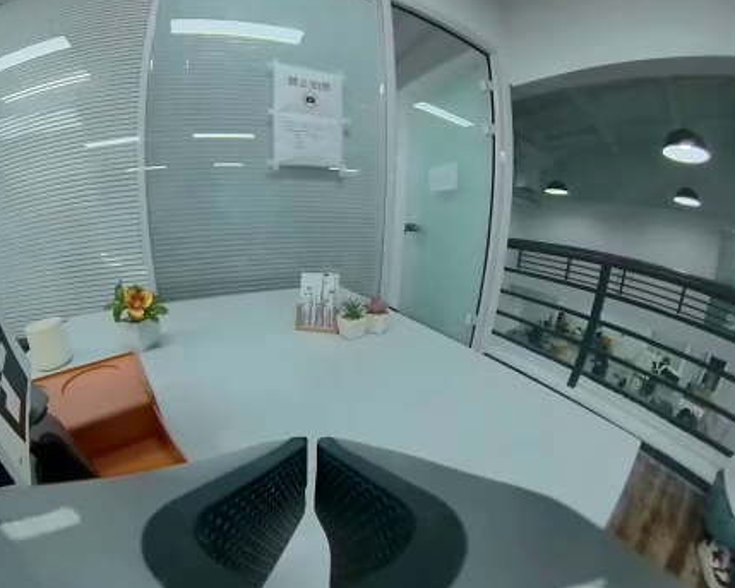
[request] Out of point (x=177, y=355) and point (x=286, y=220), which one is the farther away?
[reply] point (x=286, y=220)
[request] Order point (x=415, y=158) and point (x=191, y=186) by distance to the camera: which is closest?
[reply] point (x=191, y=186)
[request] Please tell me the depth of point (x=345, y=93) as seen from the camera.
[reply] approx. 1.014m
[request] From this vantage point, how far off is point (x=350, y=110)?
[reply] approx. 1.045m
